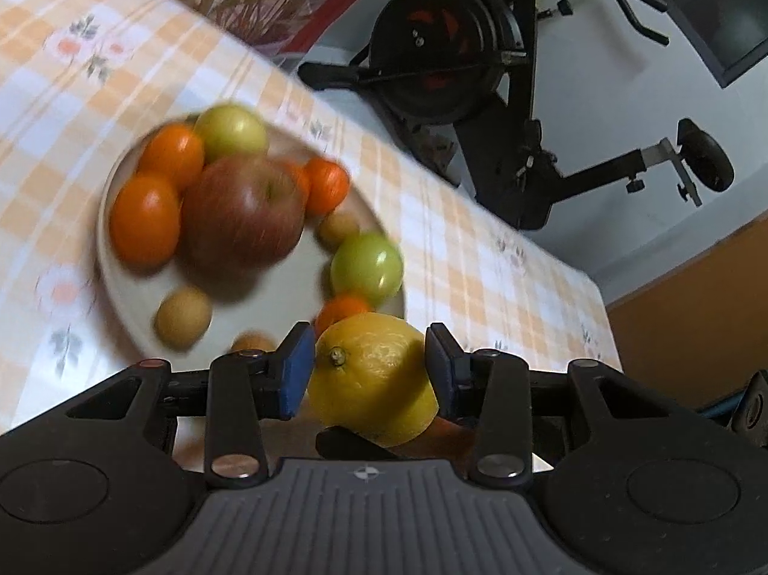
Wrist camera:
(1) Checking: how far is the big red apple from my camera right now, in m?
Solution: ~0.206 m
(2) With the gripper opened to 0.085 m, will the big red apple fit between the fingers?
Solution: yes
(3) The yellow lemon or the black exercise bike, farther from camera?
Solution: the black exercise bike
